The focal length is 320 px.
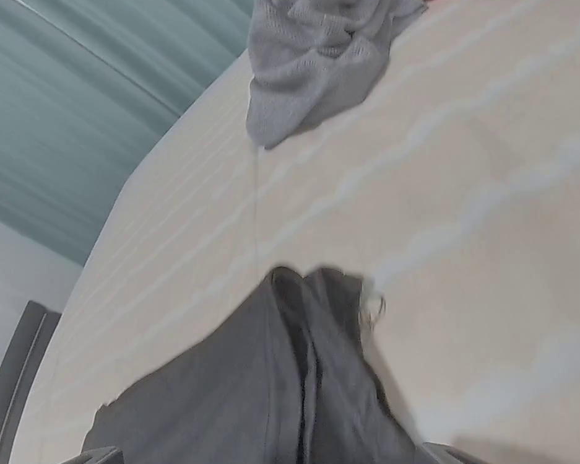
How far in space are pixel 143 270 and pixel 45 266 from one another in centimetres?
236.9

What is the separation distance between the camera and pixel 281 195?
269 millimetres

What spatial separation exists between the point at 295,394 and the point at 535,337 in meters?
0.096

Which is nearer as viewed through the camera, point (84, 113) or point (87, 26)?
point (87, 26)

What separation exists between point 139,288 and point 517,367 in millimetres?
424

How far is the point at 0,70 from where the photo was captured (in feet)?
4.077

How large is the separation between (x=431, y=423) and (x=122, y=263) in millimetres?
600

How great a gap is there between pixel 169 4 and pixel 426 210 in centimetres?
156.5

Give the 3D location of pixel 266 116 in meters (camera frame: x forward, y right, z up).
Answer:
(0.330, -0.023, 0.119)

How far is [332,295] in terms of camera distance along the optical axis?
14.8 cm

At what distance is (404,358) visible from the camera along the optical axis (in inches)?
4.85

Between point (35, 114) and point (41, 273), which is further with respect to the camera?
point (41, 273)

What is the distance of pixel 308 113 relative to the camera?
287 millimetres

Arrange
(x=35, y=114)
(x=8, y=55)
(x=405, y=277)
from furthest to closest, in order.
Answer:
(x=35, y=114), (x=8, y=55), (x=405, y=277)

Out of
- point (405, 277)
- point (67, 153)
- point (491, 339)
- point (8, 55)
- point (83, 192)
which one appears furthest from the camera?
point (83, 192)

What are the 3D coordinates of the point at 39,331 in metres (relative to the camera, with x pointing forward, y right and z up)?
(1.834, -1.813, -0.648)

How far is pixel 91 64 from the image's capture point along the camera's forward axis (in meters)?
1.345

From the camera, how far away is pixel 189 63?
1.415 metres

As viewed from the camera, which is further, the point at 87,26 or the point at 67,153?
the point at 67,153

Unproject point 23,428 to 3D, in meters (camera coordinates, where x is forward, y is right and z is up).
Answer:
(0.576, -0.715, -0.496)

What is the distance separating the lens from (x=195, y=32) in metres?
1.322

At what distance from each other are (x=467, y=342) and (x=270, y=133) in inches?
10.82

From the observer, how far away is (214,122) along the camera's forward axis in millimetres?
673
